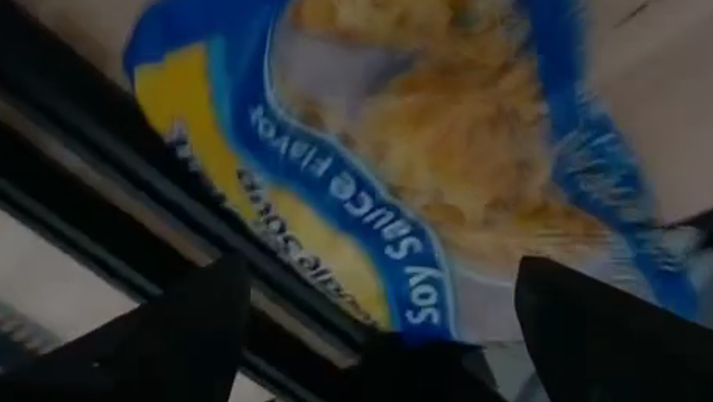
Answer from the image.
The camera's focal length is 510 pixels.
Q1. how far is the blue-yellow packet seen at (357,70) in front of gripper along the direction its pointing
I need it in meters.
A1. Still 0.019 meters.

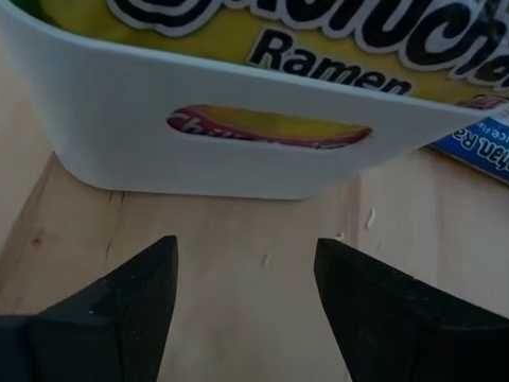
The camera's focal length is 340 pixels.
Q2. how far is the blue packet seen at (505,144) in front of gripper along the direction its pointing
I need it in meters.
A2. Still 0.093 meters.

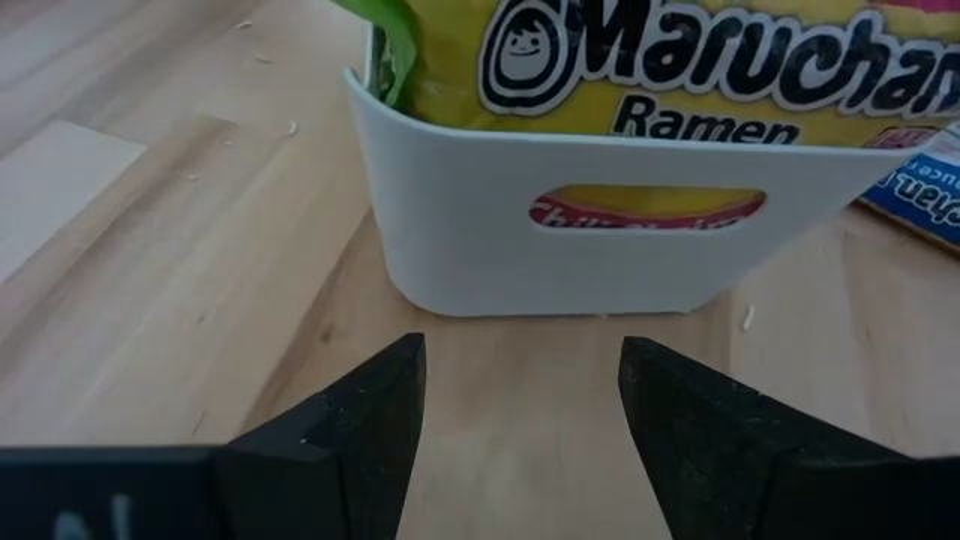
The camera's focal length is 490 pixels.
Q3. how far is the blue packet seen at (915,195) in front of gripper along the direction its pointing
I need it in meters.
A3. Still 0.104 meters.

